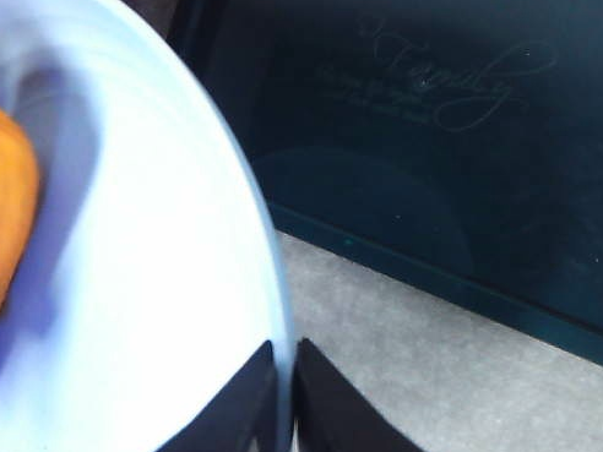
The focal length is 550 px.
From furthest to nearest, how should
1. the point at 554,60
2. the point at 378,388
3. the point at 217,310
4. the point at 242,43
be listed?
the point at 242,43 → the point at 378,388 → the point at 554,60 → the point at 217,310

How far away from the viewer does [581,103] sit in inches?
8.28

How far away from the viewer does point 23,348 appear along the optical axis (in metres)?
0.18

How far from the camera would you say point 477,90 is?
22.5 cm

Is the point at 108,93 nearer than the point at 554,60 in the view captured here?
Yes

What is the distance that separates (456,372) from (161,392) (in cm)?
12.4

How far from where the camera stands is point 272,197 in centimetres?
25.9

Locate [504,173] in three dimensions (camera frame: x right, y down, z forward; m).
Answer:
(0.079, -0.021, 0.219)

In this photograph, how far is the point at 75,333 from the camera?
0.543 ft

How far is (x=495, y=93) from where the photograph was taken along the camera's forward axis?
0.730ft

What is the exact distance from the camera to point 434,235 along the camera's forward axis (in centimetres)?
22.8

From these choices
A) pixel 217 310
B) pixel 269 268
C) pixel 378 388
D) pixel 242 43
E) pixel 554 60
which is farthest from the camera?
pixel 242 43

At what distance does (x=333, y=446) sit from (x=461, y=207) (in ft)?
0.54

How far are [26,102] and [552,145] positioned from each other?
185 mm

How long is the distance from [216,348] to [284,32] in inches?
6.91

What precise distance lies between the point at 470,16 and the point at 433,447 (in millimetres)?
176

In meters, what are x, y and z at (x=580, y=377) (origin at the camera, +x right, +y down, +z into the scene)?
(0.101, 0.055, 0.206)

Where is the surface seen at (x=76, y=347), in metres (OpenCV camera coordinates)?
(-0.068, 0.037, 0.166)

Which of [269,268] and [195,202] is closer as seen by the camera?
[269,268]

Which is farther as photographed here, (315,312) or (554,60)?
(315,312)

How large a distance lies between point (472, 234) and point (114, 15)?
0.513 feet

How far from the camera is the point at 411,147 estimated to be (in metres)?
0.23

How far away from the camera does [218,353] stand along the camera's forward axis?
138 mm
